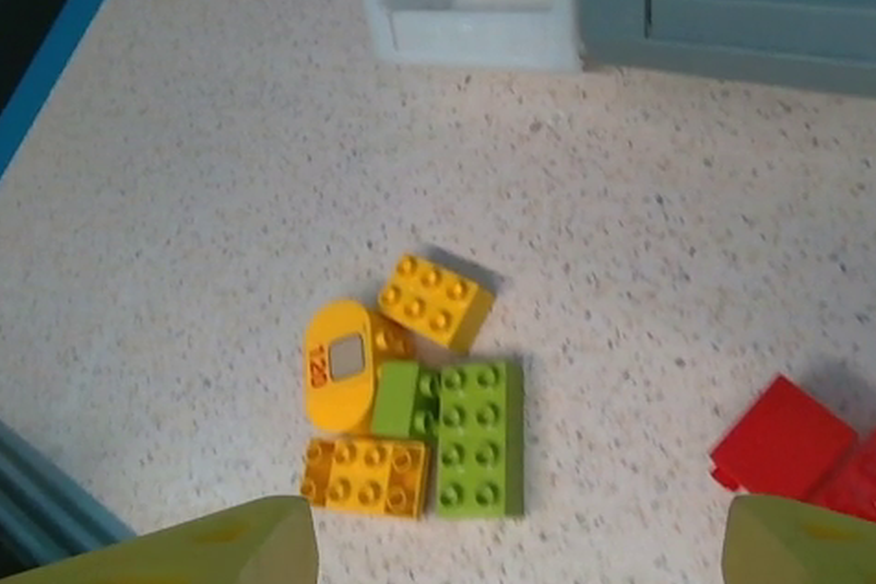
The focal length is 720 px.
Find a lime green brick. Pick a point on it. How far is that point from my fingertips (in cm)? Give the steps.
Where the fingertips would meet: at (518, 531), depth ≈ 9.3 cm
Lime green brick: at (408, 385), depth ≈ 31.0 cm
Forward = object depth − fingertip depth = 31.0 − 9.3 = 21.7 cm
Right of the fingertips ≈ -4.4 cm
Down from the fingertips ≈ 1.8 cm
Straight-line distance = √(forward² + right² + down²) = √(21.7² + (-4.4)² + 1.8²) = 22.2 cm
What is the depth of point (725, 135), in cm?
32.1
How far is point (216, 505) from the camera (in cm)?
37.1
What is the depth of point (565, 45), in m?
0.33
